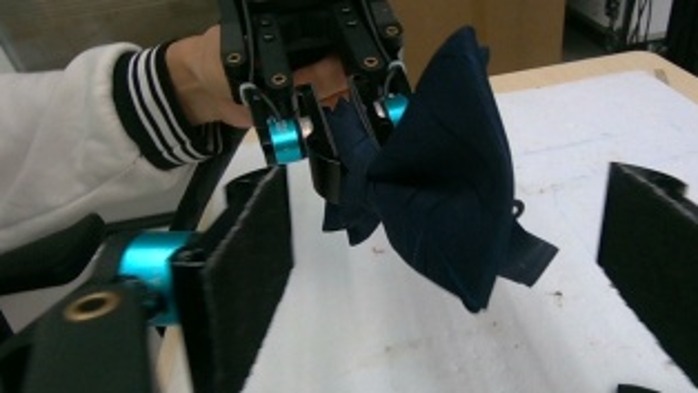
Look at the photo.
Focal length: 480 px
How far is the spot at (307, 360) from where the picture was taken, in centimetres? 31.5 cm
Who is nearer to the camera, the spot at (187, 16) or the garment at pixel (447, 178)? the garment at pixel (447, 178)
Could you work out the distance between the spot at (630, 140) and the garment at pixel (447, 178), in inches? 16.4 in
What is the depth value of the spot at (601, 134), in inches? 18.0 in
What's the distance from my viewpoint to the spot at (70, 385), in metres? 0.053 m
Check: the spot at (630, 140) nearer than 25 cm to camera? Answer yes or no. no
